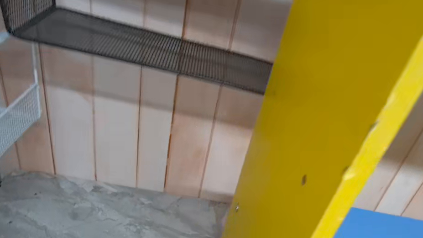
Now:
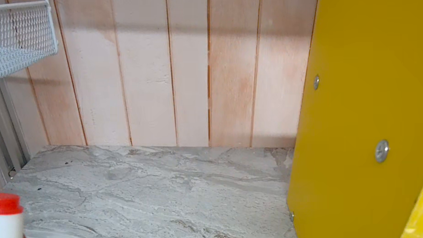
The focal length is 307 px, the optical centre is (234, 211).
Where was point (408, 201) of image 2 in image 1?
out of view
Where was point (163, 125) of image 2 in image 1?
[126, 171]
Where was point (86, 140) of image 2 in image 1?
[54, 169]
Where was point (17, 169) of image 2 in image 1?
out of view
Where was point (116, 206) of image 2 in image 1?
out of view
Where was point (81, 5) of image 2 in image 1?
[65, 71]
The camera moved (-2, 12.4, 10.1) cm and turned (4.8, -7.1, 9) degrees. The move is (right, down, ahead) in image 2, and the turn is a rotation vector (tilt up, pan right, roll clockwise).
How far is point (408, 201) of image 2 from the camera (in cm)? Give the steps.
In image 1: out of view, so can't triangulate
Depth ≈ 13.7 cm
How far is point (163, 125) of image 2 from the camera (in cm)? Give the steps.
In image 1: (126, 171)
Lens distortion: small, but non-square pixels can throw off triangulation
Depth ≈ 45.9 cm
